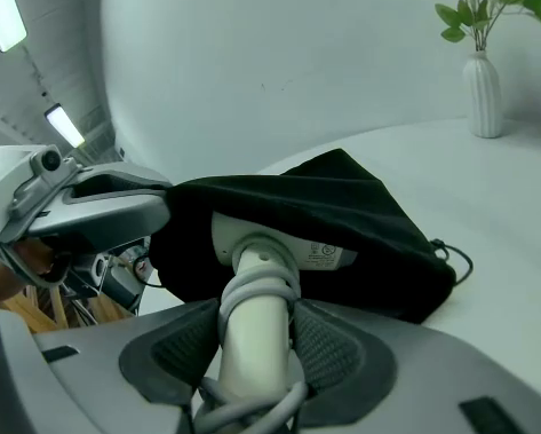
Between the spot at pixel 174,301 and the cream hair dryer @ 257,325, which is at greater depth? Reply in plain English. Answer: Between the spot at pixel 174,301 and the cream hair dryer @ 257,325, the greater distance from the camera belongs to the spot at pixel 174,301.
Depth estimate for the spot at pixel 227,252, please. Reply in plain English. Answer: Looking through the camera, the spot at pixel 227,252 is about 13.6 cm away.
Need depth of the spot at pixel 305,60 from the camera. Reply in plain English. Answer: The camera sees the spot at pixel 305,60 at a depth of 33.0 cm.
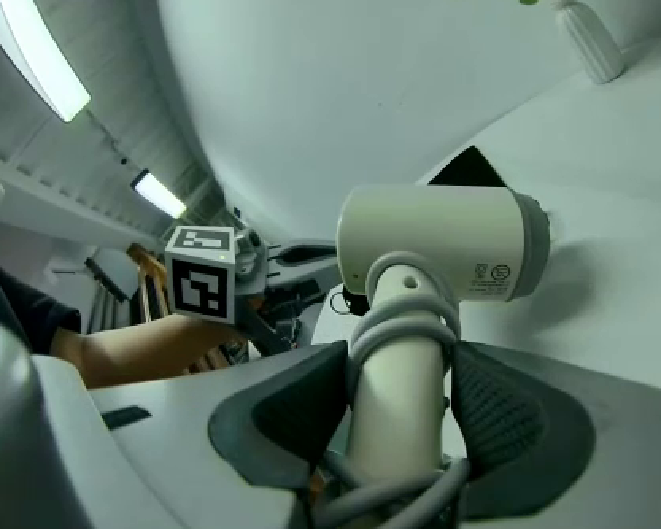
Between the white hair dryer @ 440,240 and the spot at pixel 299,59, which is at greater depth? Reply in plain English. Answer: Between the white hair dryer @ 440,240 and the spot at pixel 299,59, the greater distance from the camera belongs to the spot at pixel 299,59.
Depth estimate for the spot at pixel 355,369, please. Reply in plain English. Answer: Looking through the camera, the spot at pixel 355,369 is about 10.6 cm away.
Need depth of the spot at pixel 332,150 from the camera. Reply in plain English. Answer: The camera sees the spot at pixel 332,150 at a depth of 89.4 cm.
